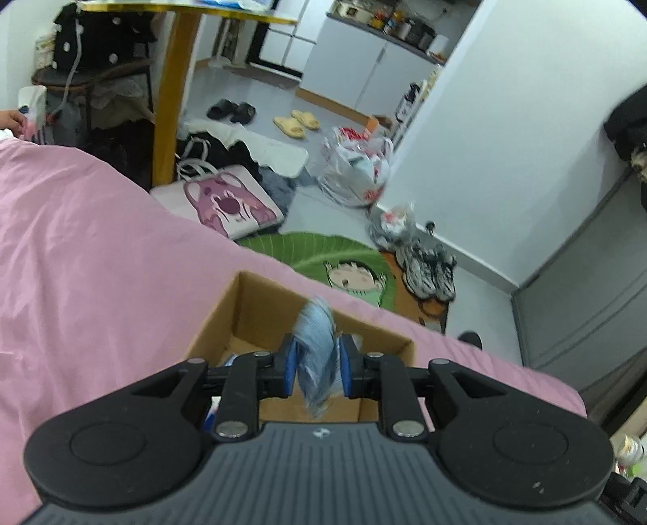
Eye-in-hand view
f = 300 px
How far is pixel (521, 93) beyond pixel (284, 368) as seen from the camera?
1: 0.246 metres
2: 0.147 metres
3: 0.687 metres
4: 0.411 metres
3
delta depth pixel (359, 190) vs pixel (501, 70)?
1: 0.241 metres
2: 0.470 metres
2
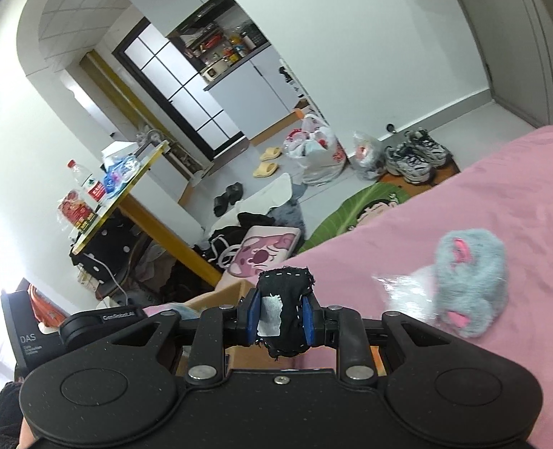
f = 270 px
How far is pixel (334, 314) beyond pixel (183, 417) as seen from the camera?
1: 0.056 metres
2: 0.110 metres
1
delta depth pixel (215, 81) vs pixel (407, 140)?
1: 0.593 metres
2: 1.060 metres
2
